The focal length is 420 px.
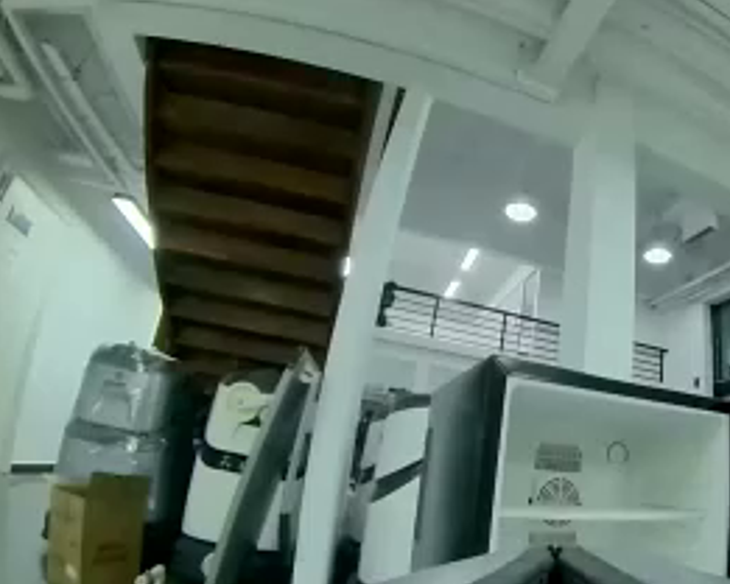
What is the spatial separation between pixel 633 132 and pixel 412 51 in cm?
125.1

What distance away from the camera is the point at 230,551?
148.3 centimetres

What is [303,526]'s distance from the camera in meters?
1.530

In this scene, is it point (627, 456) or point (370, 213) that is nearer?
point (627, 456)

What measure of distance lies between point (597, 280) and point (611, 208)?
1.412ft

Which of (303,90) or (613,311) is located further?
(303,90)

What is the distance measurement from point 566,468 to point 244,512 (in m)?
1.293

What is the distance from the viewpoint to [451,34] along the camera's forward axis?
204.7cm

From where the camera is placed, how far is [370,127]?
263.9 cm

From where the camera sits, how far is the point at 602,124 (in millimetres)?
1966

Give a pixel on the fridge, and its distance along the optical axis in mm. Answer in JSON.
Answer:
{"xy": [594, 473], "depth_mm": 684}

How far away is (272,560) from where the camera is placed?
194.4cm

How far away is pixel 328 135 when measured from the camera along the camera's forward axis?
2.721 meters

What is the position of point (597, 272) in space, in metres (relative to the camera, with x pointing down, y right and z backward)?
(-0.106, 0.976, -1.651)

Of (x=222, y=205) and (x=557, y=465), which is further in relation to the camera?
(x=222, y=205)

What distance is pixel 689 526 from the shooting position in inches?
20.33

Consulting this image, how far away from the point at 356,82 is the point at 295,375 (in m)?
1.799

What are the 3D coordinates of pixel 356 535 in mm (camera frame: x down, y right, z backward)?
(1246, -118, -2097)
